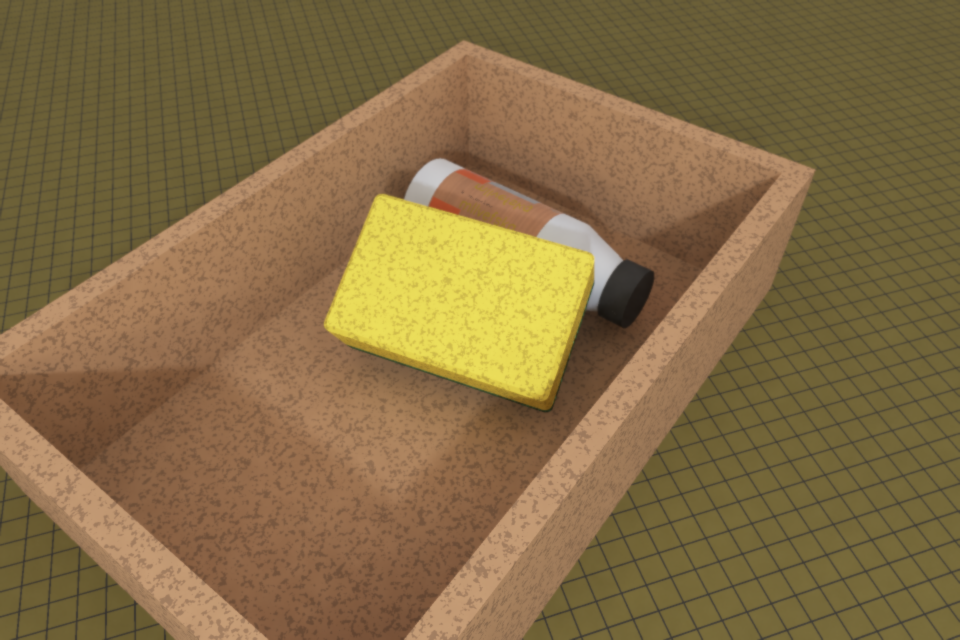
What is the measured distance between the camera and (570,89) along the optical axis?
1.279ft

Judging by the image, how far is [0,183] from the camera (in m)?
0.46

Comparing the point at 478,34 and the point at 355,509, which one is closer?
the point at 355,509

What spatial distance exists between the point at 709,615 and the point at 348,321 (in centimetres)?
18.3

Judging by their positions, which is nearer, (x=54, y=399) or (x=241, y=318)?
(x=54, y=399)

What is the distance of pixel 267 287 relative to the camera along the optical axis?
368 mm

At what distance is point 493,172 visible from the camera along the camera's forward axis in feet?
1.50

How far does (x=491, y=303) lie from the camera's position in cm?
31.9

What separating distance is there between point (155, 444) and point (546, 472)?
7.34 inches

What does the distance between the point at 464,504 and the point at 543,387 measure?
0.06 metres

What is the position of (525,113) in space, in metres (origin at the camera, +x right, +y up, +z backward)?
(0.025, 0.112, -0.414)

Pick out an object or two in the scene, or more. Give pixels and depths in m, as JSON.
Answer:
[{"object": "sponge", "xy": [463, 300], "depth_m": 0.321}]

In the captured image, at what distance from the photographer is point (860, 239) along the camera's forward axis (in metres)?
0.42

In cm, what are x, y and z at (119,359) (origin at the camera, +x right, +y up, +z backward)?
(-14.8, -1.6, -31.4)

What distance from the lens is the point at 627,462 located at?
0.952 feet

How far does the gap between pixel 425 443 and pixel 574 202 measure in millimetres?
174

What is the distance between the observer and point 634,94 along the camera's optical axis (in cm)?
52.6

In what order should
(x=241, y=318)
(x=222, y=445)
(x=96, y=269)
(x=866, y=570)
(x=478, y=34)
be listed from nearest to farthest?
(x=866, y=570) < (x=222, y=445) < (x=241, y=318) < (x=96, y=269) < (x=478, y=34)
